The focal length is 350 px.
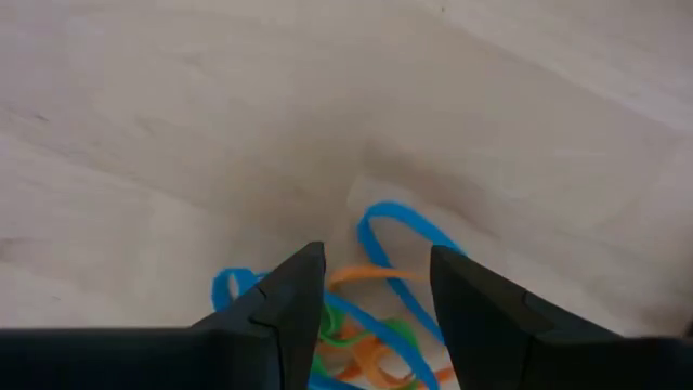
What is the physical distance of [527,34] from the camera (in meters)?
0.123

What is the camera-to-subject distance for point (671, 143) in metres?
0.131

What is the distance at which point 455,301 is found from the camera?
0.285ft

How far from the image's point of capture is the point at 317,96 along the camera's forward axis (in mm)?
124

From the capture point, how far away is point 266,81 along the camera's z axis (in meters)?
0.122

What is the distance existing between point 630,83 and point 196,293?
0.590ft

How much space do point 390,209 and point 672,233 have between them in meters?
0.113

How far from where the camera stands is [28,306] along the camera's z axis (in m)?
0.133

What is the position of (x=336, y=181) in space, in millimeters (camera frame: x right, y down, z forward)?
(-4, -6, 129)

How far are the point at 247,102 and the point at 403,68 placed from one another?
56mm

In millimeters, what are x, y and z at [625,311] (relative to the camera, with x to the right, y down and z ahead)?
(114, 47, 143)

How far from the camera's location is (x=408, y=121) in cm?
12.7

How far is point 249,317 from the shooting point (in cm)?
6.1

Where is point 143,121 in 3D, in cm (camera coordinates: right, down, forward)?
(-7.2, -2.6, 12.3)

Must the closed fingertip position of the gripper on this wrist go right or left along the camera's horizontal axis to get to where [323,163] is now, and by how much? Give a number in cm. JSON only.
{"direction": "left", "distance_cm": 1.9}

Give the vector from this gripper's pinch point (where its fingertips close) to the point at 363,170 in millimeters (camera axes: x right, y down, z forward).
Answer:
(-5, -28, 20)

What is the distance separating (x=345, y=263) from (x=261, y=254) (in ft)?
0.106

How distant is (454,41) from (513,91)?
2.8 cm

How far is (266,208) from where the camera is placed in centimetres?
13.0

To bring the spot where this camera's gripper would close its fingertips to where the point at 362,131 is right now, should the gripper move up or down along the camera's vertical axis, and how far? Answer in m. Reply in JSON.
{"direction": "up", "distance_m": 0.042}

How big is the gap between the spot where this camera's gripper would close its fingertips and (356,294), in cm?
3.4

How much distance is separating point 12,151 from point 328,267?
12.0 cm
